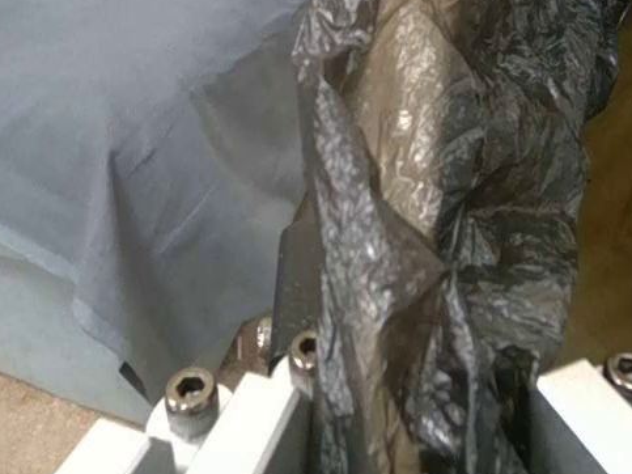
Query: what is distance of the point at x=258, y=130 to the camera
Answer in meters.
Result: 0.556
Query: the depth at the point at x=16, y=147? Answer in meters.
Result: 0.461
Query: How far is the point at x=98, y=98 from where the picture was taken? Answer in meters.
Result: 0.455
